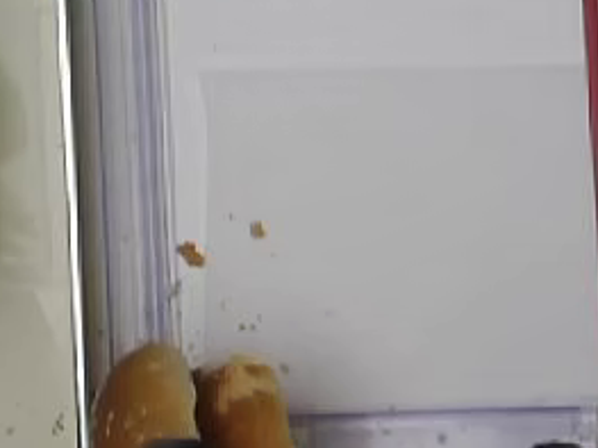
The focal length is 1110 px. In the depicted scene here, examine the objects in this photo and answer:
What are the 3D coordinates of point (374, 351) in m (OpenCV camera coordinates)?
(0.027, 0.045, 0.393)

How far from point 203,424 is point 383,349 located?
85 mm

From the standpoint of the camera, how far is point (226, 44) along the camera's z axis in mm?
408

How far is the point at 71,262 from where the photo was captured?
41.1 centimetres

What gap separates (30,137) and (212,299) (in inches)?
3.60

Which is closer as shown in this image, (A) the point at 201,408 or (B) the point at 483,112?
(A) the point at 201,408

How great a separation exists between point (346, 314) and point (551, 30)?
0.406 ft

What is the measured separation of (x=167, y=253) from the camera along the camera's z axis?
16.12 inches

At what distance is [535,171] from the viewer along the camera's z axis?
384 mm

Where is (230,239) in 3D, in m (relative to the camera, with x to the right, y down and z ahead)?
(-0.025, 0.006, 0.405)

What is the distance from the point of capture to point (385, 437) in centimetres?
39.1

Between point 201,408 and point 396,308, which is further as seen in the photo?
point 396,308

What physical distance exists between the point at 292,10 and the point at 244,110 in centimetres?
4.0

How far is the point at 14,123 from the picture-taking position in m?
0.422

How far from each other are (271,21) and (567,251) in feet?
0.442

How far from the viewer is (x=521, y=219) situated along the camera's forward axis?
38.5 centimetres

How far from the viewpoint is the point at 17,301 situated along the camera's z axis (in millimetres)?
419

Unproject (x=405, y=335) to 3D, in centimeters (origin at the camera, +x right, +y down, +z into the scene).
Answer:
(3.8, 4.0, 39.1)

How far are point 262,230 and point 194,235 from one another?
25mm

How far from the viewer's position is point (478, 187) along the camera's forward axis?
38.8 centimetres
